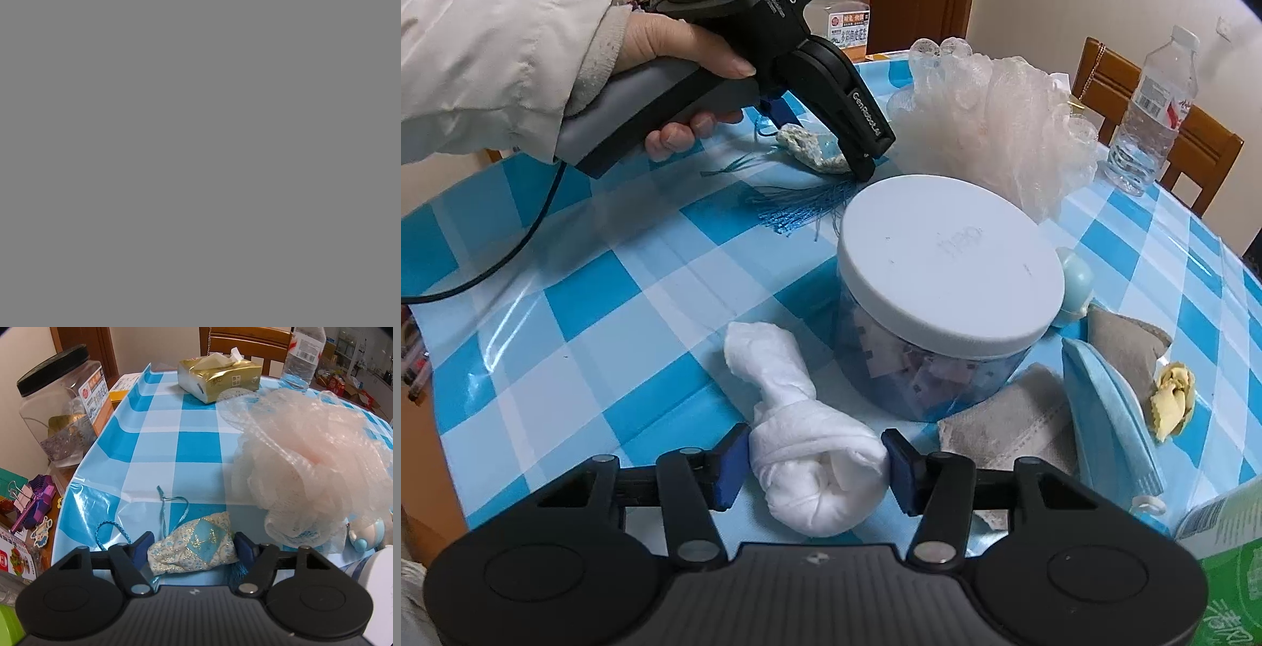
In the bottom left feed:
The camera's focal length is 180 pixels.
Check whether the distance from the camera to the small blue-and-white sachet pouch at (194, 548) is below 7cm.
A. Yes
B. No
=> B. No
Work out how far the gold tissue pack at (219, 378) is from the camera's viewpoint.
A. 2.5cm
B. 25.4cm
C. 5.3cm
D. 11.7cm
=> B. 25.4cm
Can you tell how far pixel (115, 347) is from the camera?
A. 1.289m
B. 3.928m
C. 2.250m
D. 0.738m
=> A. 1.289m
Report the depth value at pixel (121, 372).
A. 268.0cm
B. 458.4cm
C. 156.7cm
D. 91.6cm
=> C. 156.7cm
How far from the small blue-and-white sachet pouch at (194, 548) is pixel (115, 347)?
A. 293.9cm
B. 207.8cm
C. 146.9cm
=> B. 207.8cm
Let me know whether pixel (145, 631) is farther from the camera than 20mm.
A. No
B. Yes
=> B. Yes
